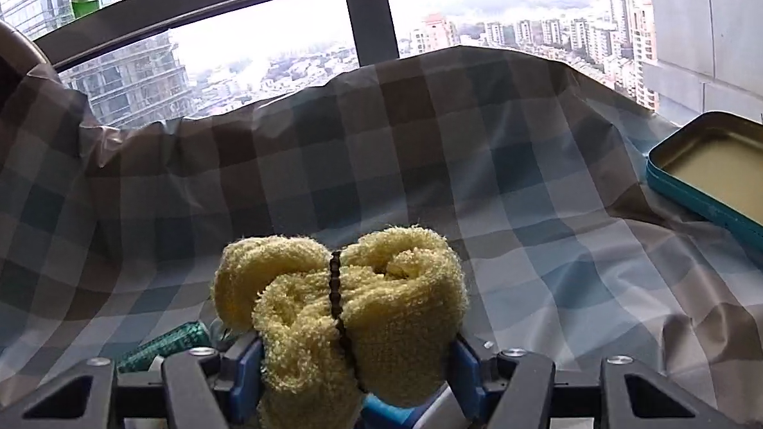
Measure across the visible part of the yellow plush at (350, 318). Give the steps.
True size ≈ 5.3 cm
Edge pixels: (265, 352), (462, 274)
Size in the image = sqrt((462 - 265)^2 + (352 - 274)^2) = 212 px
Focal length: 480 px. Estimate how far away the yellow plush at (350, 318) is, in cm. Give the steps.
Distance = focal length * true size / size in the image = 480 * 5.3 / 212 = 12.0 cm
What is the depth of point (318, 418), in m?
0.111
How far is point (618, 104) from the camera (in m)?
0.639
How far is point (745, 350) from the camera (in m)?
0.274
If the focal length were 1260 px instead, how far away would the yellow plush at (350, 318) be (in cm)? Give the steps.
Distance = focal length * true size / size in the image = 1260 * 5.3 / 212 = 31.5 cm
